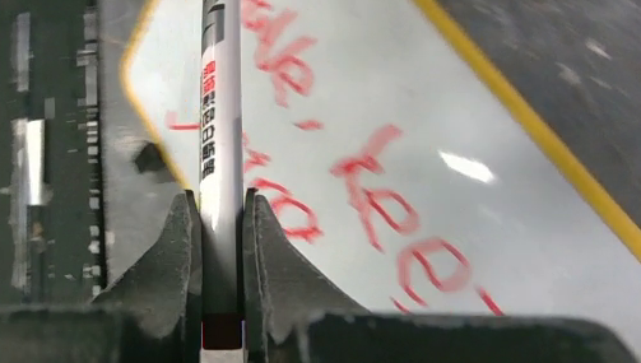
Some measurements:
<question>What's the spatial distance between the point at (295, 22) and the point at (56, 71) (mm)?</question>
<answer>Just about 250 millimeters.</answer>
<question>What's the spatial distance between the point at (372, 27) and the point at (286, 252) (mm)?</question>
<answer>Just about 166 millimeters.</answer>
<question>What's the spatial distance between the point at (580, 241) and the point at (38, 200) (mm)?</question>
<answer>Just about 365 millimeters.</answer>
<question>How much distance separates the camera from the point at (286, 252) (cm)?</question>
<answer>I'd estimate 10.3 centimeters.</answer>
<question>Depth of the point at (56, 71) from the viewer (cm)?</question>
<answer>That's 41.9 centimeters.</answer>
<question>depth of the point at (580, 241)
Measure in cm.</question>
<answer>Approximately 21.8 centimeters.</answer>
